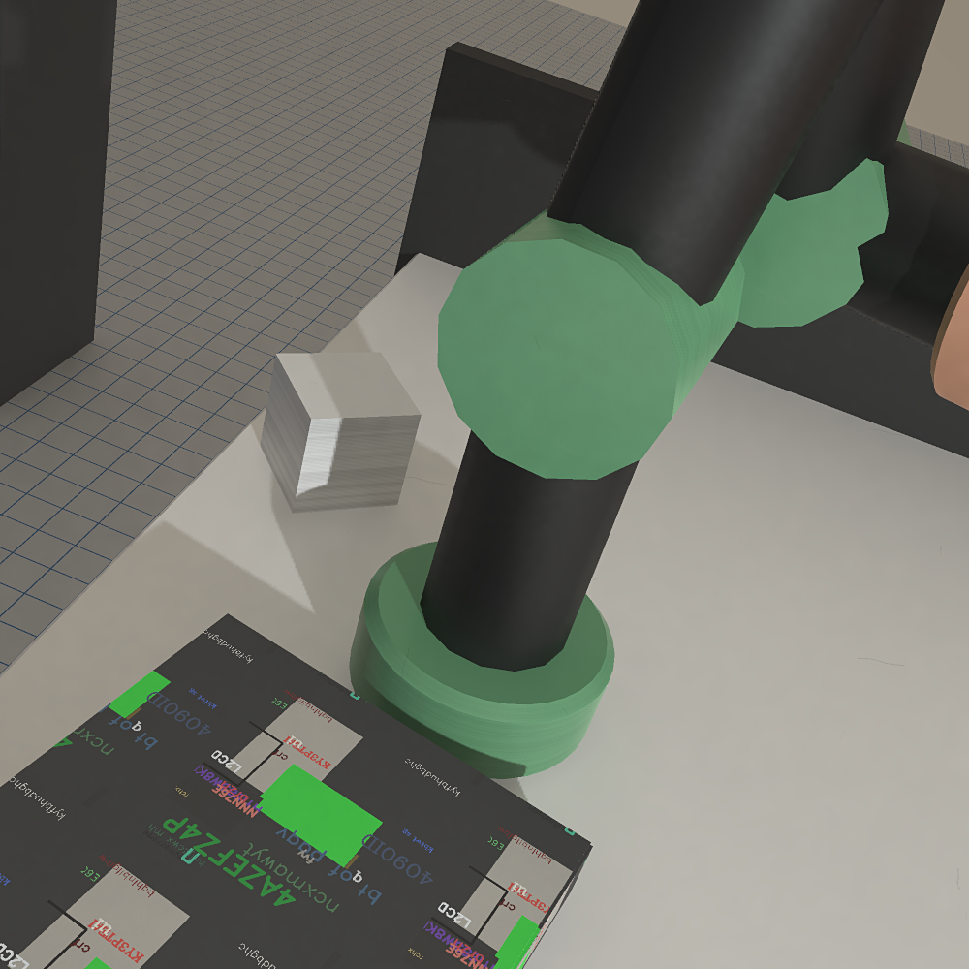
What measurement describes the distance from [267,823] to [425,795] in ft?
0.15

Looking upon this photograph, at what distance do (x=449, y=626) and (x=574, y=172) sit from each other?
150 millimetres

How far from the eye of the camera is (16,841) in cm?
29.9

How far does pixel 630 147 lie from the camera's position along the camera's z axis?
0.28 meters

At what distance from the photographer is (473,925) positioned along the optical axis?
31.3cm

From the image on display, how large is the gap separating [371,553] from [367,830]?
5.95 inches

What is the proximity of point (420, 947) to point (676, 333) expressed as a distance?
0.557 ft

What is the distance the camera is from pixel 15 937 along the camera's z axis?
280mm

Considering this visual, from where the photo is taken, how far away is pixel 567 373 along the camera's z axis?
0.993ft

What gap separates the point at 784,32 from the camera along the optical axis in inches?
10.16

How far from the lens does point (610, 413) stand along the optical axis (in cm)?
30.3

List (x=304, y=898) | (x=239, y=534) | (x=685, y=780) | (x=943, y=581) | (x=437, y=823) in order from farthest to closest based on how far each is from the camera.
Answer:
(x=943, y=581), (x=239, y=534), (x=685, y=780), (x=437, y=823), (x=304, y=898)

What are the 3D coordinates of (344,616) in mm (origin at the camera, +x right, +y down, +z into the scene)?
(-51, 48, 430)

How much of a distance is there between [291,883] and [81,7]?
1.41m

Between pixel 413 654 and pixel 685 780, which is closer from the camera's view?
pixel 413 654

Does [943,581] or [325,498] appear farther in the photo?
[943,581]

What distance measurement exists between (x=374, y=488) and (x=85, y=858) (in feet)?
0.69

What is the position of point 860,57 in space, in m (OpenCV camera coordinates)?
(0.095, -0.107, 0.297)

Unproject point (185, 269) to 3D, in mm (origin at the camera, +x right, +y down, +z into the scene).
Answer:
(-525, -377, 2067)

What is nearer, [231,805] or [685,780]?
[231,805]

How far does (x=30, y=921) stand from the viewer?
28.4 cm

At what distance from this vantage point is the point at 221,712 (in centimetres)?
34.9

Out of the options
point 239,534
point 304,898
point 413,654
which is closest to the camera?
point 304,898
